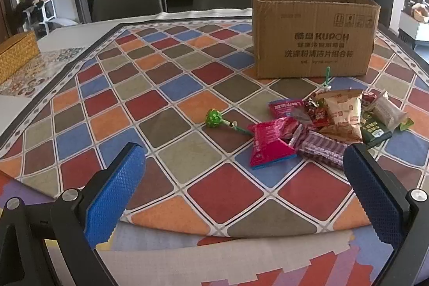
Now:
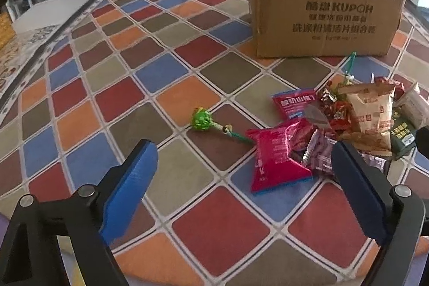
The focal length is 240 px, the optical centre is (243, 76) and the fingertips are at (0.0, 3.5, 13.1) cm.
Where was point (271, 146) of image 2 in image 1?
[265, 132]
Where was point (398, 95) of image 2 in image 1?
[369, 101]
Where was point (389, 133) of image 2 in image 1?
[359, 126]
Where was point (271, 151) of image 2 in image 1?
[264, 136]
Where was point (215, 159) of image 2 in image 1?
[223, 145]
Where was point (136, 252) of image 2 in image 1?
[157, 208]
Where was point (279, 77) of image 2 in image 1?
[275, 92]
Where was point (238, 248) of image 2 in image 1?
[238, 205]
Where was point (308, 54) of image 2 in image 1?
[298, 75]
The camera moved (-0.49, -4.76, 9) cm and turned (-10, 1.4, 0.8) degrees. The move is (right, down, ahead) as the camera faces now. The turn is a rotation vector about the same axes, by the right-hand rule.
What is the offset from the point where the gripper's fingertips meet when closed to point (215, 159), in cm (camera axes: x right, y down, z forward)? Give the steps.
Same point in image 1: (223, 145)
Lens distortion: small
Corrected for the turn = (223, 145) rotated by (10, -1.4, -0.8) degrees = (218, 102)
Disparity in y = 102 - 159 = -57 px
Pixels from centre = 102 - 76 = 26 px
Depth = (focal length * move down - pixels from centre * move ahead) / disparity = (240 * (-4.76) - 26 * 9) / (-57) = (-1142.4 - 234) / (-57) = -1376.4 / (-57) = 24.1 cm
Right of the camera: about -2.9 cm
Down from the camera: about 8.7 cm
Offset = (right, down, depth) - fingertips = (-2.9, 8.7, 24.1) - (0.0, 3.5, 13.1) = (-2.9, 5.2, 11.0) cm
Is that point where the fingertips would close? no
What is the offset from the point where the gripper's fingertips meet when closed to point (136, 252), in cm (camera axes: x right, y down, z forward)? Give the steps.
Same point in image 1: (157, 208)
Lens distortion: too large to triangulate
Depth by eye: about 15.5 cm
Right of the camera: about -9.5 cm
Down from the camera: about 15.6 cm
Offset = (right, down, depth) - fingertips = (-9.5, 15.6, 15.5) - (0.0, 3.5, 13.1) = (-9.5, 12.1, 2.4) cm
Is that point where the fingertips would close? no
